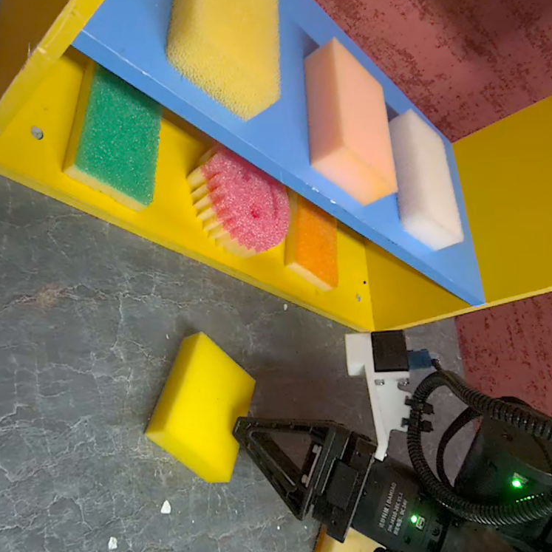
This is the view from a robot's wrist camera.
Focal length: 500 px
which one is more distant the orange sponge near column 352, row 155 or the yellow sponge near column 224, row 29
Answer in a sentence.
Answer:
Checking the orange sponge near column 352, row 155 against the yellow sponge near column 224, row 29, the farther from the camera turns out to be the orange sponge.
Before I go further, how long is the orange sponge near column 352, row 155? Answer in a sentence.
Answer:
Along its longest axis, the orange sponge near column 352, row 155 measures 4.6 inches.
